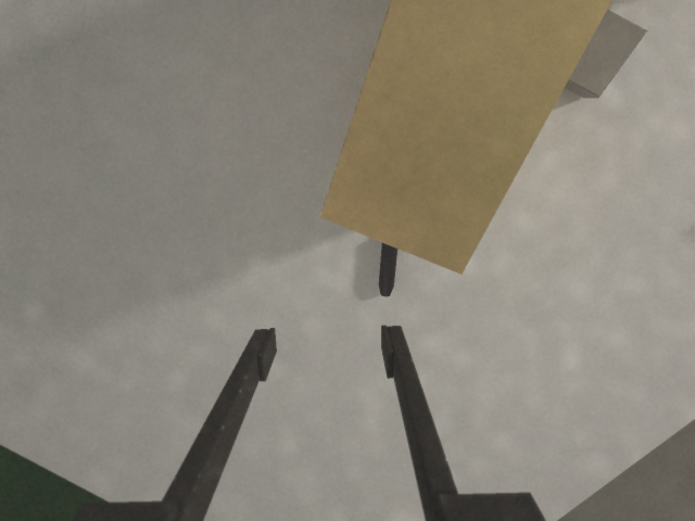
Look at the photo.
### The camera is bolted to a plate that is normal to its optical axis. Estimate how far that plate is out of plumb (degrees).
64 degrees

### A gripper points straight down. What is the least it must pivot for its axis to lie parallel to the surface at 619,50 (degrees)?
90 degrees

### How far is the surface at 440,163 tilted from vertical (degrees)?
90 degrees

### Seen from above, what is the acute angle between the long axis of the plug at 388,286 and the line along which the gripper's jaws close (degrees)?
86 degrees

